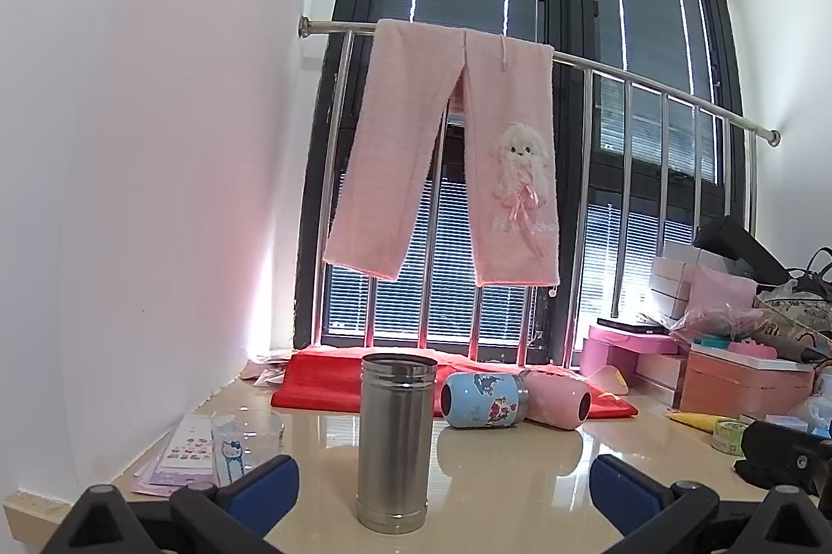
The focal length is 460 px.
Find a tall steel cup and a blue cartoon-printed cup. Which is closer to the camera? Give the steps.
Tall steel cup: pixel (396, 443), depth ≈ 36.8 cm
Blue cartoon-printed cup: pixel (483, 400), depth ≈ 66.2 cm
Depths: 36.8 < 66.2
Closer: tall steel cup
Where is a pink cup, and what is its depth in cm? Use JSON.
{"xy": [556, 400], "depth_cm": 69.9}
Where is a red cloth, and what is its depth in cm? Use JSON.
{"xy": [326, 385], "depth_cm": 80.9}
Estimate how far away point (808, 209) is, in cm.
107.7
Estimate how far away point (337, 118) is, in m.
1.016
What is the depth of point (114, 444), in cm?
37.8
